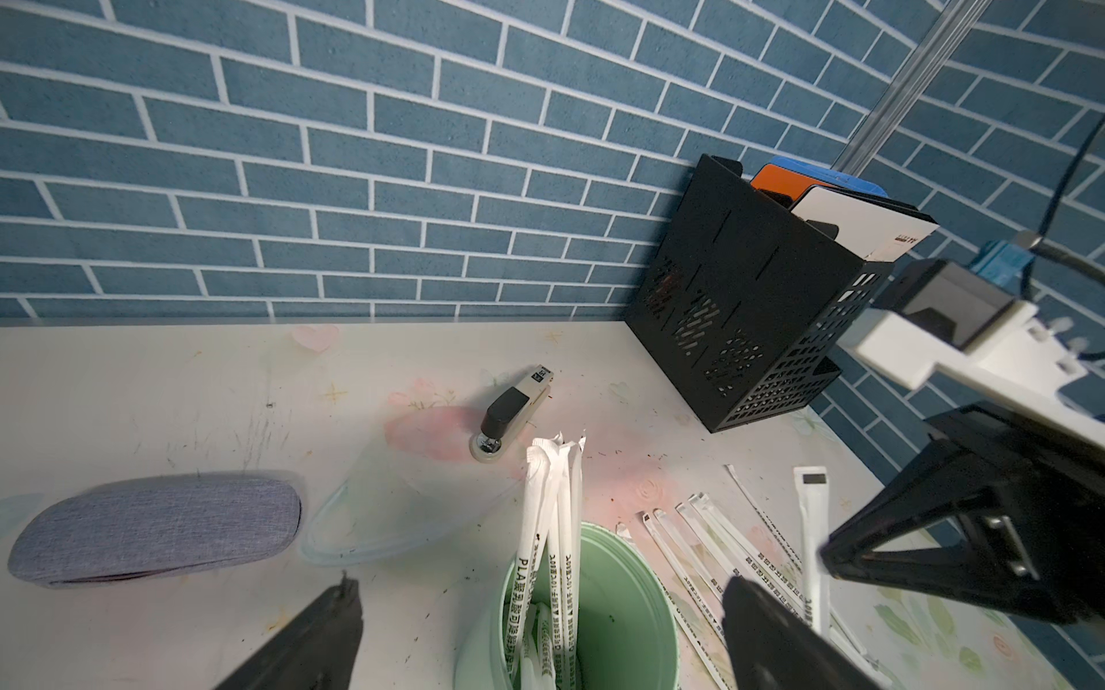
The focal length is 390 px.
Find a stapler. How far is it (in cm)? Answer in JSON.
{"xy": [512, 408], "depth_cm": 42.3}
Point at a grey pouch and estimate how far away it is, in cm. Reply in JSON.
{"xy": [167, 525], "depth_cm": 28.1}
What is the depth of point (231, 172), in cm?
38.6
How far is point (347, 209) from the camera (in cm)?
44.7
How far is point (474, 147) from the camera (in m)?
0.45
